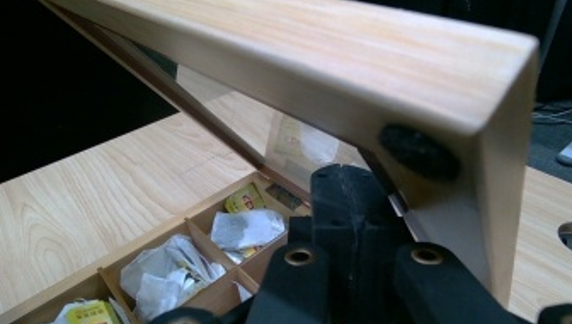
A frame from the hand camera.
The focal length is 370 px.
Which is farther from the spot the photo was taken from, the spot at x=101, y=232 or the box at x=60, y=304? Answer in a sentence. In this photo, of the spot at x=101, y=232 and the box at x=60, y=304, the more distant one is the spot at x=101, y=232.
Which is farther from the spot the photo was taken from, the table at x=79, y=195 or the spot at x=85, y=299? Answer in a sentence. In this photo, of the table at x=79, y=195 and the spot at x=85, y=299, the more distant one is the table at x=79, y=195.
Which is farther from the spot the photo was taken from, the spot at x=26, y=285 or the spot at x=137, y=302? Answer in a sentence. In this photo, of the spot at x=26, y=285 and the spot at x=137, y=302, the more distant one is the spot at x=26, y=285.
